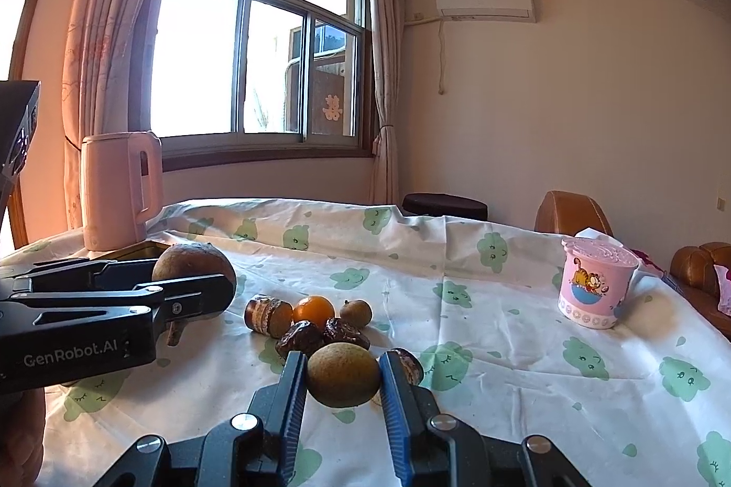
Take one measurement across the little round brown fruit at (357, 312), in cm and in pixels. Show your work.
Actual span ~ 2.8 cm
Endpoints: (344, 303), (370, 322)
Span in pixels = sqrt((370 - 344)**2 + (322 - 303)**2) = 32 px
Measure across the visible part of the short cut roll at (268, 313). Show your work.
Actual span ~ 3.3 cm
Endpoints: (261, 334), (275, 297)
Span in pixels = sqrt((275 - 261)**2 + (334 - 297)**2) = 40 px
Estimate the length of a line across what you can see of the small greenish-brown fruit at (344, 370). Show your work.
Actual span ~ 2.3 cm
Endpoints: (344, 342), (344, 407)
Span in pixels = 407 - 342 = 65 px
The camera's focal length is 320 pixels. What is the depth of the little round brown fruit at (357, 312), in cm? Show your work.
Distance from the camera = focal length * actual span / span in pixels = 320 * 2.8 / 32 = 28.0 cm
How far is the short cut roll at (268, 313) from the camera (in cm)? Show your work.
Distance from the camera = focal length * actual span / span in pixels = 320 * 3.3 / 40 = 26.4 cm
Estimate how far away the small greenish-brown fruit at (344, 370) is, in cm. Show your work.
Distance from the camera = focal length * actual span / span in pixels = 320 * 2.3 / 65 = 11.3 cm
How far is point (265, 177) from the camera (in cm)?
164.5
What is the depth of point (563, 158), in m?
1.789
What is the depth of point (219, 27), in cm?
120.0
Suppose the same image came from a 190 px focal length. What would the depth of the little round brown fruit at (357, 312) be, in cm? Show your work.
Distance from the camera = focal length * actual span / span in pixels = 190 * 2.8 / 32 = 16.6 cm
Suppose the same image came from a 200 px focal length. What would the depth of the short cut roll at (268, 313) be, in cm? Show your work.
Distance from the camera = focal length * actual span / span in pixels = 200 * 3.3 / 40 = 16.5 cm
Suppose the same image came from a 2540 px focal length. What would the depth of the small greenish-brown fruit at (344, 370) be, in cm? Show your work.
Distance from the camera = focal length * actual span / span in pixels = 2540 * 2.3 / 65 = 89.9 cm
